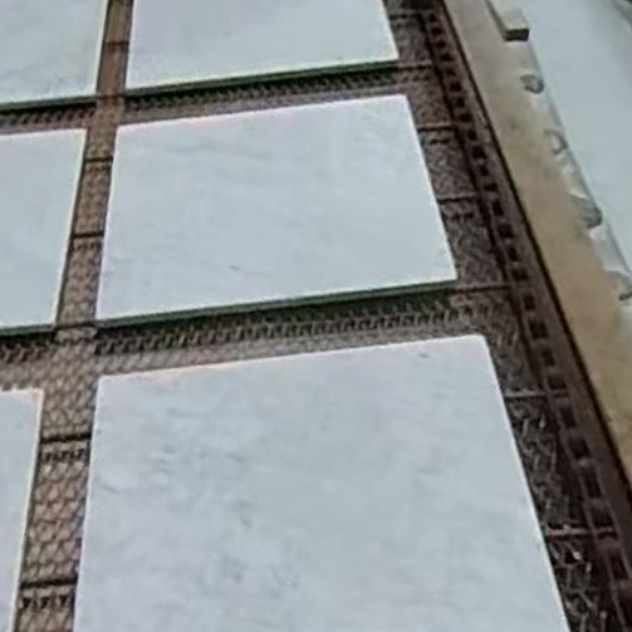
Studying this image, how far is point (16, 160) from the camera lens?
39.54 inches

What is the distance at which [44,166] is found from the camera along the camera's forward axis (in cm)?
99.5

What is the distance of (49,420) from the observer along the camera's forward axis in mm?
776

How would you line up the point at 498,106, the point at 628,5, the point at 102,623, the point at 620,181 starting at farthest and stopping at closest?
the point at 628,5, the point at 620,181, the point at 498,106, the point at 102,623

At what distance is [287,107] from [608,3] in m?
1.777

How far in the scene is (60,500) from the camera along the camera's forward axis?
2.387ft

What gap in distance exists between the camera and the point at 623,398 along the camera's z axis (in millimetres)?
737

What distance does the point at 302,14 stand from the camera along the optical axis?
3.925 feet

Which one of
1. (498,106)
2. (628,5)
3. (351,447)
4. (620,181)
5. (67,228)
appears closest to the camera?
(351,447)

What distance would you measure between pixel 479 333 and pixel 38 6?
0.760 meters

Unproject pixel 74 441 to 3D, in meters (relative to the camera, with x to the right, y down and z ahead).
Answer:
(-0.184, 0.096, 0.770)

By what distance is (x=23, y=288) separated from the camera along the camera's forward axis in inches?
34.40

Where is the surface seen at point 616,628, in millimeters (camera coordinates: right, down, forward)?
(182, 190, 609)

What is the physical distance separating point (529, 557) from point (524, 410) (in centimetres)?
14.2

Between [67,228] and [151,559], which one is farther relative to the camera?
[67,228]

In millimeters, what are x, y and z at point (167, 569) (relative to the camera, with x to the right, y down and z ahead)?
(-96, 164, 650)

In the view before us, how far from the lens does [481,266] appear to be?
86.2 cm

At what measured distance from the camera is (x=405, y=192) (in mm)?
933

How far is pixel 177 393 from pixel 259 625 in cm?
20.8

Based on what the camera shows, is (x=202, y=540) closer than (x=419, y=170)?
Yes

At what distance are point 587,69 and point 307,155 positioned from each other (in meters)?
1.591

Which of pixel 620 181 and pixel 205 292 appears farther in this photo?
pixel 620 181

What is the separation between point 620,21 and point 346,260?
6.315ft
